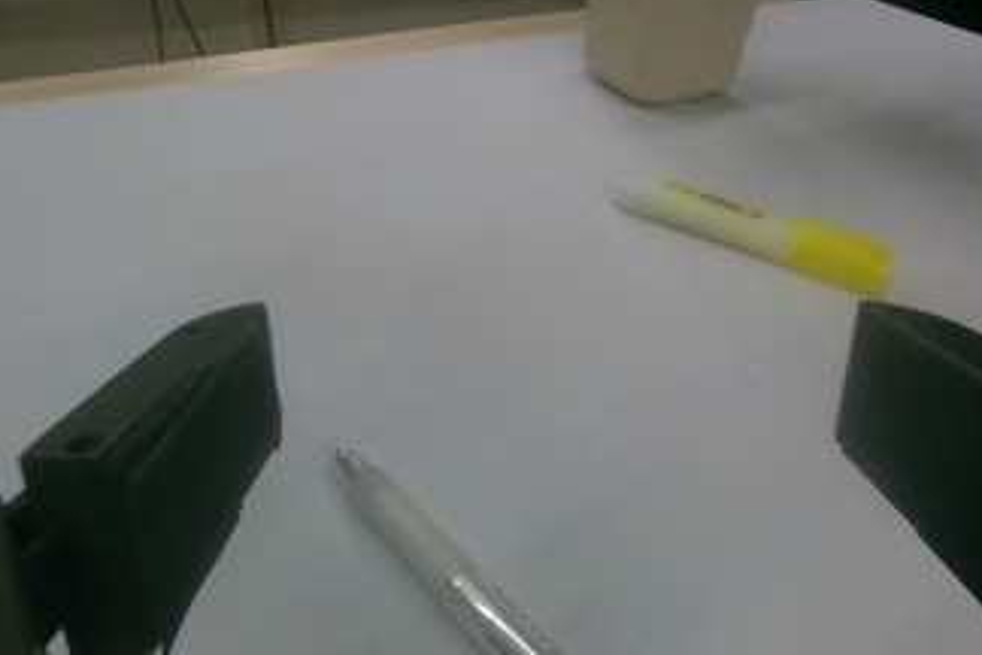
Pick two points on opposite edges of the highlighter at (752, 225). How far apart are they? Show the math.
Real size ≈ 11.7 cm
Opposite edges: (625, 180), (891, 274)
Apparent size = √((891 − 625)² + (274 − 180)²) = 282 px
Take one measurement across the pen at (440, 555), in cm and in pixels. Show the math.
Real size ≈ 1.2 cm
Opposite edges: (419, 577), (453, 543)
Apparent size = √((453 − 419)² + (577 − 543)²) = 48 px
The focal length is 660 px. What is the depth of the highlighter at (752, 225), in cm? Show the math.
Depth = focal length × real size ÷ apparent size = 660 × 11.7 ÷ 282 = 27.4 cm
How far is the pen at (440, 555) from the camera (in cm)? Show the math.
Depth = focal length × real size ÷ apparent size = 660 × 1.2 ÷ 48 = 16.5 cm
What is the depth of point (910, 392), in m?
0.079
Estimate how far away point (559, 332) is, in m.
0.244
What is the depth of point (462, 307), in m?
0.251
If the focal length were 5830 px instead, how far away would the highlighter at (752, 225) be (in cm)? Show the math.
Depth = focal length × real size ÷ apparent size = 5830 × 11.7 ÷ 282 = 241.9 cm
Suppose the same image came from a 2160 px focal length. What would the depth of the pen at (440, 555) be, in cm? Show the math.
Depth = focal length × real size ÷ apparent size = 2160 × 1.2 ÷ 48 = 54.0 cm
